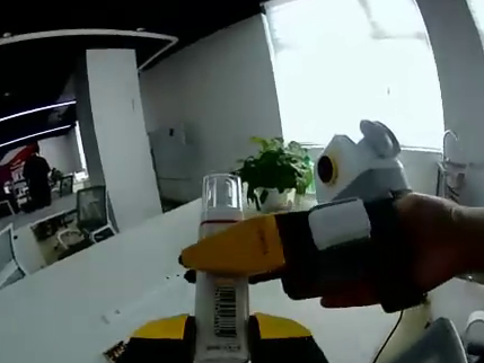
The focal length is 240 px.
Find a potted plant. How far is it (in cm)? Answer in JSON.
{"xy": [276, 174], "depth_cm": 104.1}
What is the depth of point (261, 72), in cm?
240.0
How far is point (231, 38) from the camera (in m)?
2.433
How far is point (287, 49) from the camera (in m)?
2.139
